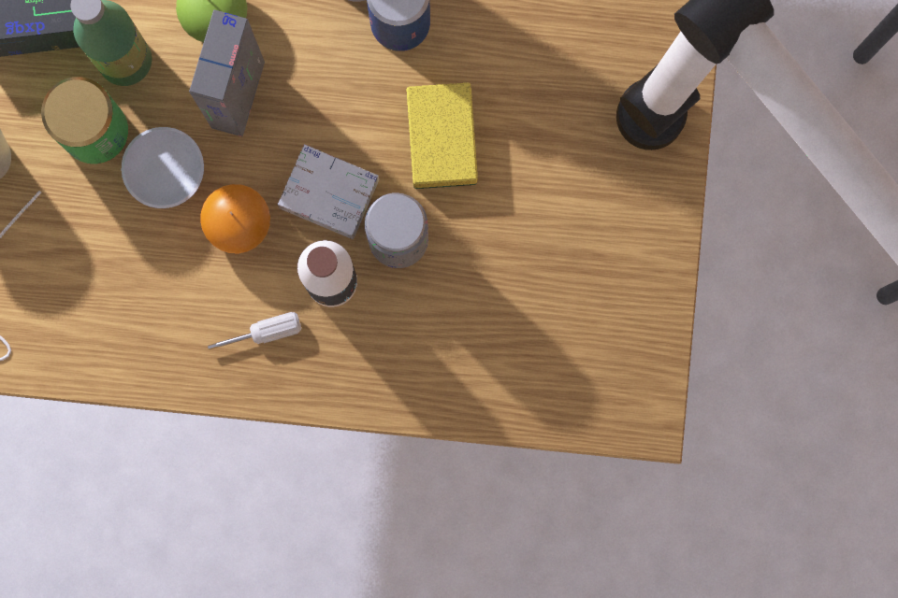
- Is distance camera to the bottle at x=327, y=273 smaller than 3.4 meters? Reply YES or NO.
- YES
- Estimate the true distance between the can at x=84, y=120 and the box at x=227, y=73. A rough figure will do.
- 0.2 meters
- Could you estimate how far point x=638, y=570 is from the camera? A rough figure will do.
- 2.9 meters
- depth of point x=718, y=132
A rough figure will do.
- 3.0 meters
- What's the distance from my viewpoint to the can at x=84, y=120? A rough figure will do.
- 2.0 meters
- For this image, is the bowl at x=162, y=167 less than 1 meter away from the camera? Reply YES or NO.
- NO
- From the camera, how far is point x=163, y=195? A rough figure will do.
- 2.1 meters
